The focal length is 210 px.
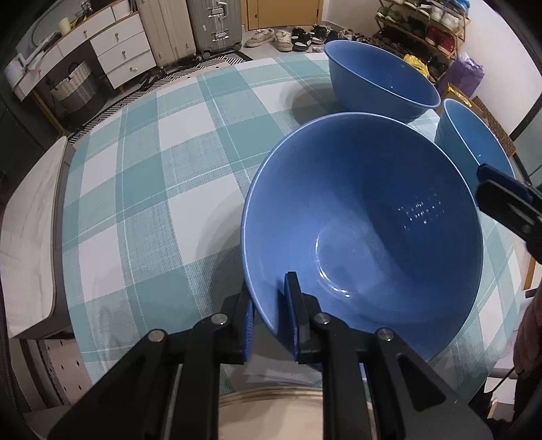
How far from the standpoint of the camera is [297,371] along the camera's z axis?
147mm

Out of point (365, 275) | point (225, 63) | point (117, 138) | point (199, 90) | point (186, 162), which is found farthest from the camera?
point (225, 63)

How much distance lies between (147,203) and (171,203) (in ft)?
0.10

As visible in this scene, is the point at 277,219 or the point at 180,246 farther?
the point at 180,246

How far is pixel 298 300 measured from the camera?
90 mm

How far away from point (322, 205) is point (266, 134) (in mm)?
128

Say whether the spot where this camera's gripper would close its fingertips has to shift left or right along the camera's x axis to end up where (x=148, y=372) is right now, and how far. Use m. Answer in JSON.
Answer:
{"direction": "left", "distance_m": 0.038}

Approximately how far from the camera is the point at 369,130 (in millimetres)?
124

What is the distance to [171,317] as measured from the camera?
163 millimetres

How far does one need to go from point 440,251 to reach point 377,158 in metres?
0.09

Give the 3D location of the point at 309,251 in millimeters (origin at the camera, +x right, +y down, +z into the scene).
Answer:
(31, 21, 159)

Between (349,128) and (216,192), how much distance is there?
14.0 centimetres

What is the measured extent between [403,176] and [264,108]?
0.656 ft

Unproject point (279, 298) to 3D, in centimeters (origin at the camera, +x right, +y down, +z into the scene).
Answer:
(0.5, 3.9, 10.6)

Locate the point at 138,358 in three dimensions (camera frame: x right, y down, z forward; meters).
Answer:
(-0.046, 0.047, 0.051)

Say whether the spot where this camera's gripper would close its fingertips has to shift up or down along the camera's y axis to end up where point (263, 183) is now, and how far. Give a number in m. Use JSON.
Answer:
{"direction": "up", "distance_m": 0.057}

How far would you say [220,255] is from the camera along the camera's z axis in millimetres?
185

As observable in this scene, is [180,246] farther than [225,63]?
No

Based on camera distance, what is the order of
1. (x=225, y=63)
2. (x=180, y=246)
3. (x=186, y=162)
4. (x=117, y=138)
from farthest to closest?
(x=225, y=63) > (x=117, y=138) > (x=186, y=162) > (x=180, y=246)

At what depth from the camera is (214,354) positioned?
6.1 centimetres

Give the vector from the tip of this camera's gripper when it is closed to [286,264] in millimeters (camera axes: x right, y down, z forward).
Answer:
(11, -9, 1)

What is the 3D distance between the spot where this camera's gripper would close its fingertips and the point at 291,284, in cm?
3.1

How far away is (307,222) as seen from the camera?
155 millimetres

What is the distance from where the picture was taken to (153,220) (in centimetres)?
19.6

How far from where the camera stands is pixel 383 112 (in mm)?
185

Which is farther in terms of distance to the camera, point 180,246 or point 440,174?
point 180,246

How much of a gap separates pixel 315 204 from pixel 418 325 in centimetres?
12.2
